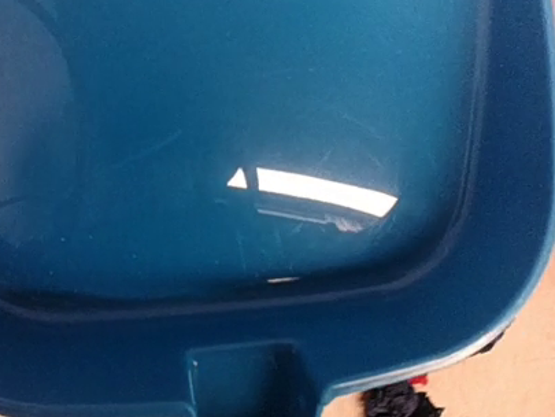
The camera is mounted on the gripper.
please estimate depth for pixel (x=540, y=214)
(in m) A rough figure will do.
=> 0.08 m
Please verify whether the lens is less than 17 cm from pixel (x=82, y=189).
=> yep
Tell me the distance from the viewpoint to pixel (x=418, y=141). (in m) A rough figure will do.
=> 0.10 m
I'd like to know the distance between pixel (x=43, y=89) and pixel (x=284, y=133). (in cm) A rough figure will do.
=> 5 cm
